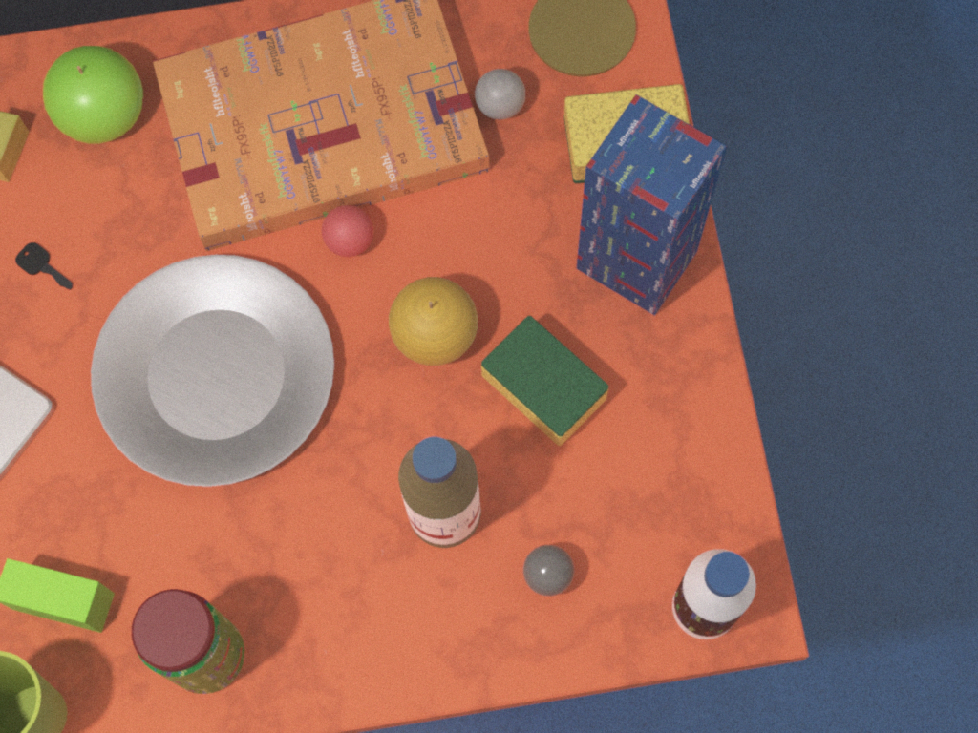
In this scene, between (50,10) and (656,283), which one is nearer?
(656,283)

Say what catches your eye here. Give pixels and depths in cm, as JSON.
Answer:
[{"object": "coaster", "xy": [582, 34], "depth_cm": 139.9}]

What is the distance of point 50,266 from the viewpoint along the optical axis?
1342mm

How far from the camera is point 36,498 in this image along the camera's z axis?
1.284 meters

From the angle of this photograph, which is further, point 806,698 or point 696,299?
point 806,698

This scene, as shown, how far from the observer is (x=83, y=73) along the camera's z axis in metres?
1.316

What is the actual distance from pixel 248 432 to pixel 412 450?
0.192m

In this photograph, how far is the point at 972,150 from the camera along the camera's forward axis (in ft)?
7.488

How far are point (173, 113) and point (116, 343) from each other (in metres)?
0.203

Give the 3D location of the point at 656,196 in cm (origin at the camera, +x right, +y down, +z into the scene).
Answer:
(11.8, -12.0, 113.6)

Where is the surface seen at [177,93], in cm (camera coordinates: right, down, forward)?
(-26.3, -23.1, 135.8)

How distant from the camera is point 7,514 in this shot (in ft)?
4.201

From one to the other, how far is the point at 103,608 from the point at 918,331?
1326 mm

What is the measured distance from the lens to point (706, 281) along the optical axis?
1331 millimetres

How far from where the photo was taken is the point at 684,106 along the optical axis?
52.73 inches

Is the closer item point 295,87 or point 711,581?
point 711,581

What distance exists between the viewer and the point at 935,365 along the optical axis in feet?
7.171

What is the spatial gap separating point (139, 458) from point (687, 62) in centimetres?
130.5
